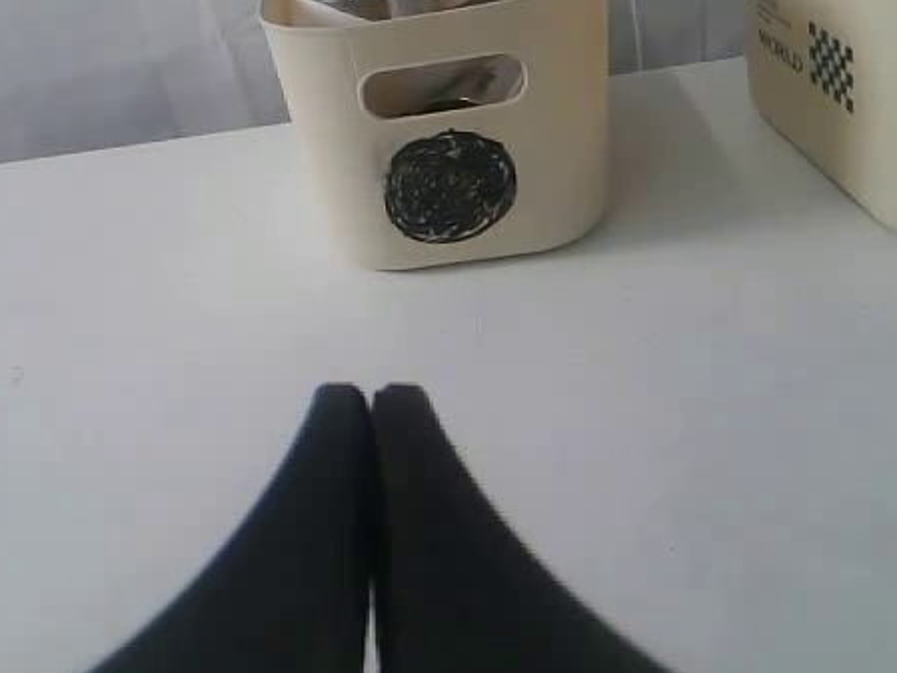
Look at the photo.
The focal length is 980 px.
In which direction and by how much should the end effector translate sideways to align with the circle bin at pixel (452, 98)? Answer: right by 4.7 cm
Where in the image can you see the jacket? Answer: jacket not found
